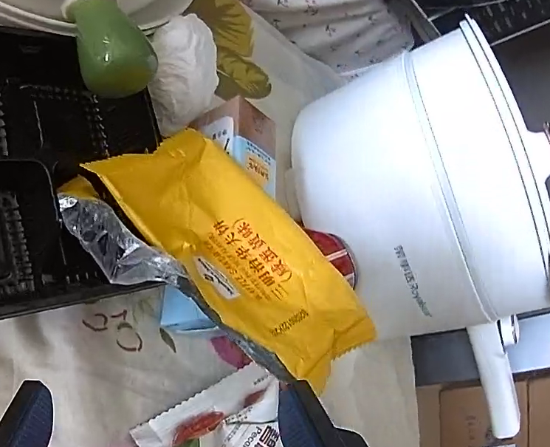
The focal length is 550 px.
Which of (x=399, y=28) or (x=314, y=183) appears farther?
(x=399, y=28)

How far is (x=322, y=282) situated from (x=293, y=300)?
0.016 m

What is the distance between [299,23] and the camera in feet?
1.465

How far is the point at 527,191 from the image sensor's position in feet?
0.771

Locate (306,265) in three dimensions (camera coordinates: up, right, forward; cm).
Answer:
(-1.7, 1.4, 19.3)

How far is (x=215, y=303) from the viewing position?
0.521ft

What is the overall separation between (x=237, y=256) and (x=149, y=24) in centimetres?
12.1

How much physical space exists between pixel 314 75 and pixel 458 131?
0.230 meters

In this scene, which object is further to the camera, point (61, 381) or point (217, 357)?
point (217, 357)

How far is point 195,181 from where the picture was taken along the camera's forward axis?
19.6 centimetres

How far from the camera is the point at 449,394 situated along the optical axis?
4.409 feet

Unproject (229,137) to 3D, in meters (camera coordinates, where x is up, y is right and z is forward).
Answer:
(0.043, -0.022, 0.226)

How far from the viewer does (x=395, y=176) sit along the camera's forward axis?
0.282 m

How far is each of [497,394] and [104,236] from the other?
0.449 metres

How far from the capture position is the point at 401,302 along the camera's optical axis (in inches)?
12.19

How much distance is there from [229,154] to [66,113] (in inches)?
3.15

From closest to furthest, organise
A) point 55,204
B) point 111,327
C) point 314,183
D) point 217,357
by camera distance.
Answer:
point 55,204, point 111,327, point 217,357, point 314,183

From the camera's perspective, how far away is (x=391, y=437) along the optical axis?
0.381 meters

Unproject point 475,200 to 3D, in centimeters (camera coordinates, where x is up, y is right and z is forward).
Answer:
(1.6, 12.1, 25.6)

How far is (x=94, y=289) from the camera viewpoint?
152 millimetres

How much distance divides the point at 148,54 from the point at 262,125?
93 millimetres

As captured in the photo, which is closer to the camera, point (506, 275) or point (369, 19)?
point (506, 275)

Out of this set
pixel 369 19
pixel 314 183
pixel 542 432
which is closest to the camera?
pixel 314 183
